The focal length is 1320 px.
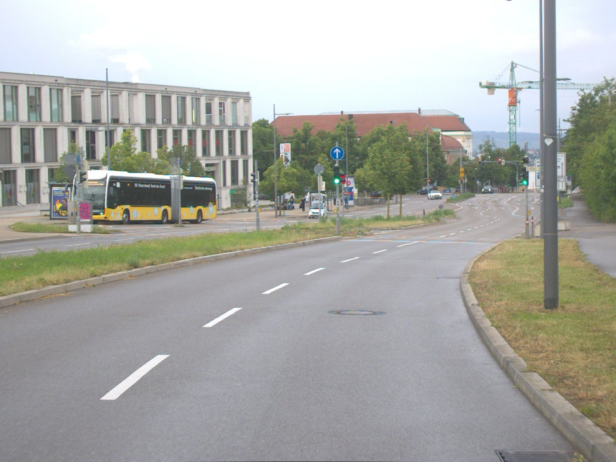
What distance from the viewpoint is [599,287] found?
2207 cm

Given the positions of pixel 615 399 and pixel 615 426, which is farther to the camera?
pixel 615 399

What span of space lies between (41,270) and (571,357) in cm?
1486

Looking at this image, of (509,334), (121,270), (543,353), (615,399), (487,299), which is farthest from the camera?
(121,270)

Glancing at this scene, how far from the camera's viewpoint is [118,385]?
11242 mm

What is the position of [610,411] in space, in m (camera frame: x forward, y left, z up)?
(9.14, -2.09, -1.24)

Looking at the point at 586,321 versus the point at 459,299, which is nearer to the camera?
the point at 586,321

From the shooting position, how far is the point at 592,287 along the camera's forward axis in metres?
22.2

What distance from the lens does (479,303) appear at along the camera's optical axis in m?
19.7

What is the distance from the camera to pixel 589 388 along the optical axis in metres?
10.5

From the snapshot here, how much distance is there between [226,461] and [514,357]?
17.5 feet

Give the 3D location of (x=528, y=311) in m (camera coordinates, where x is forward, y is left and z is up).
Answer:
(17.28, -2.89, -1.05)

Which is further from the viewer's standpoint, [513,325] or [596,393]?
[513,325]

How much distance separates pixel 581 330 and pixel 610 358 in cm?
256

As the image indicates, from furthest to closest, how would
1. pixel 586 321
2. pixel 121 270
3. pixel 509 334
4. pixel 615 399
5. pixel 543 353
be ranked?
pixel 121 270 > pixel 586 321 > pixel 509 334 > pixel 543 353 > pixel 615 399

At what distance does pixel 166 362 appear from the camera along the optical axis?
12776 mm

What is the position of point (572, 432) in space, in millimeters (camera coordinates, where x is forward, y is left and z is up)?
(8847, -1771, -1342)

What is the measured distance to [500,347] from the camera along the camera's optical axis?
13858mm

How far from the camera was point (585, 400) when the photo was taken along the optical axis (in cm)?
990

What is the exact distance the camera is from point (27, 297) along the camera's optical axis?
19648mm

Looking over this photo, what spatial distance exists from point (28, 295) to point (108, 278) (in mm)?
4369

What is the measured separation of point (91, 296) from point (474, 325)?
7.01m

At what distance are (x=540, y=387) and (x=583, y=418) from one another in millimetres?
1491
